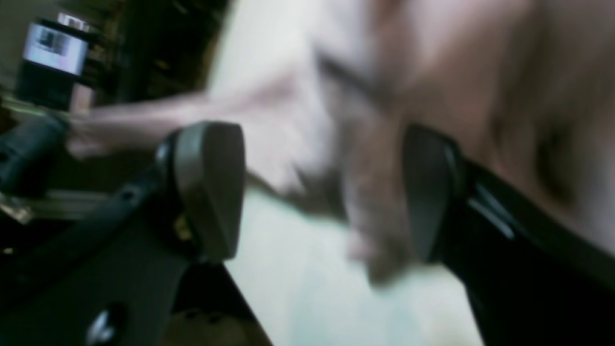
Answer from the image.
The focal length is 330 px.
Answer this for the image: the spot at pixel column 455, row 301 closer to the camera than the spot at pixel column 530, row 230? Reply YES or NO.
NO
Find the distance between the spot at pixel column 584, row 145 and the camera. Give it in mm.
135 mm
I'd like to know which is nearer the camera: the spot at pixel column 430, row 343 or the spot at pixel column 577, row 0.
the spot at pixel column 577, row 0
